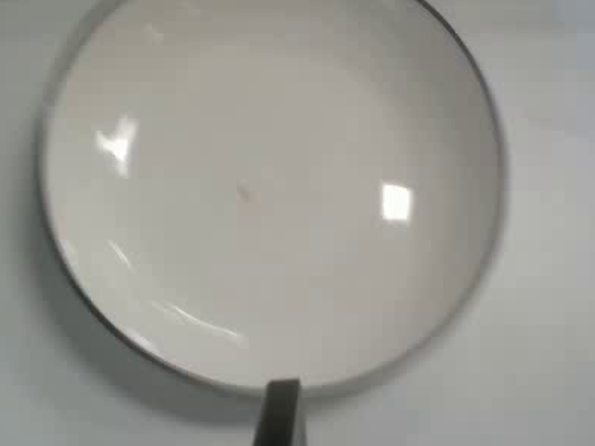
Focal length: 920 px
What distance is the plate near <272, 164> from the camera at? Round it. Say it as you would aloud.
thirty-nine centimetres
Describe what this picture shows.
A shiny white plate with a dark rim sits on a pale surface, with a small faint reddish mark near its middle and a dark narrow object at the bottom edge.
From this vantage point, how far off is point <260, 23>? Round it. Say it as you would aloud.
thirty-nine centimetres
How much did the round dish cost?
Can't tell from the photo.
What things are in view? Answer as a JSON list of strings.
["round white plate with a dark rim", "pale surface", "dark narrow object at the bottom edge"]
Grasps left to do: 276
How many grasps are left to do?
276 grasps
